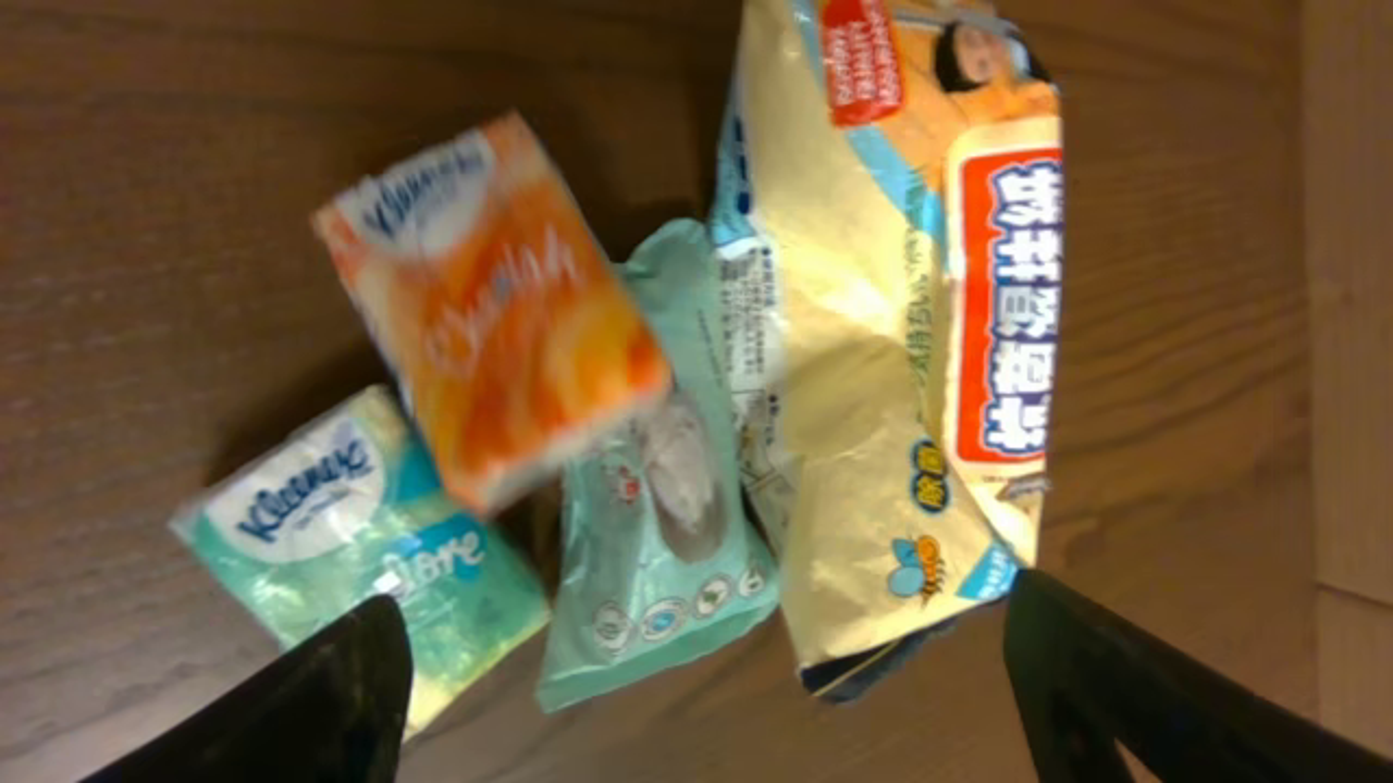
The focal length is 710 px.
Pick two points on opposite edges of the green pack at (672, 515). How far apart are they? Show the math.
Physical span ≈ 12.3 cm
Edges: (654, 672), (706, 236)
Apparent span = sqrt((706 - 654)^2 + (672 - 236)^2) = 439 px
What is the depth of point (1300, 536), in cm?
35.7
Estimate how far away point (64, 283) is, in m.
0.16
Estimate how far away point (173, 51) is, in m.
0.17
